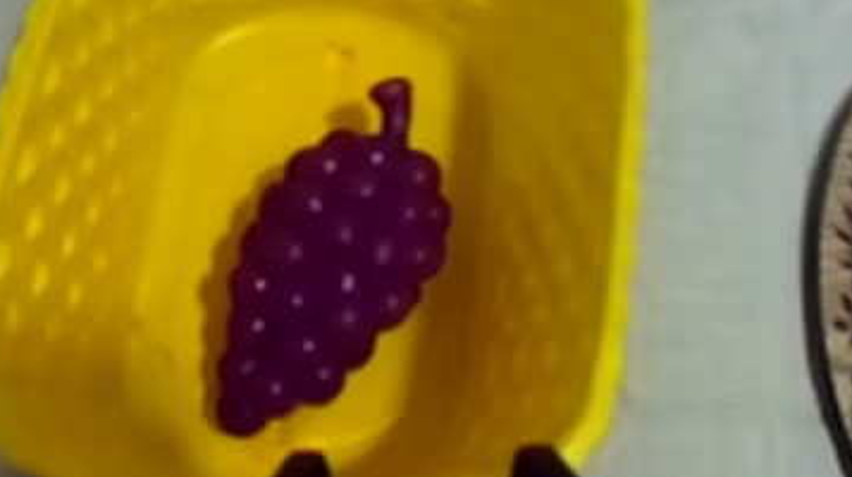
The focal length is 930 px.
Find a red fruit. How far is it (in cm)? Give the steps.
Location: (352, 225)
Edges: (218, 407), (416, 150)
Size in pixels = sqrt((416 - 218)^2 + (407 - 150)^2) = 324 px
True size: about 12.1 cm
Depth = focal length * true size / size in pixels = 930 * 12.1 / 324 = 34.7 cm
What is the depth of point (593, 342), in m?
0.264
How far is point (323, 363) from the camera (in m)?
0.328
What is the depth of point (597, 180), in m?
0.286
